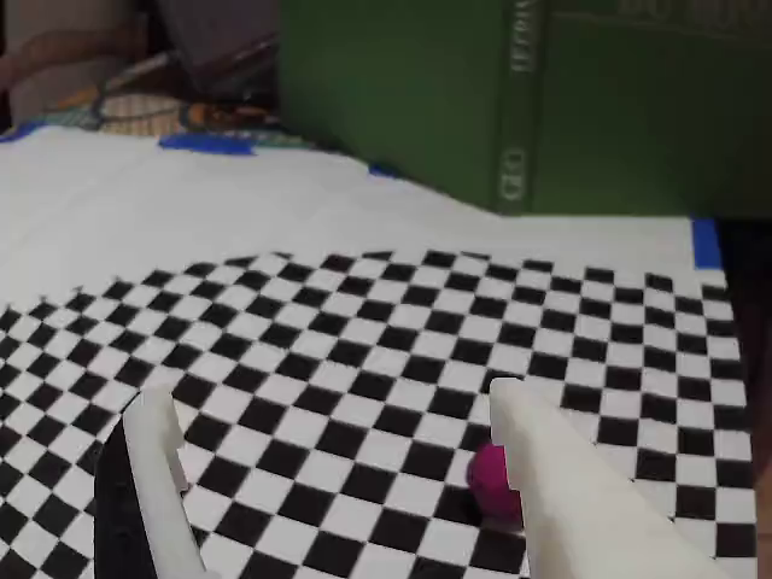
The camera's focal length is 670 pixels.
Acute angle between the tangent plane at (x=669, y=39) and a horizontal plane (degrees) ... 89
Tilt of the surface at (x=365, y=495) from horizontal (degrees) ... 0
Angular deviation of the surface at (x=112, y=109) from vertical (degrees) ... 89
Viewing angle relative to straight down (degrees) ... 56
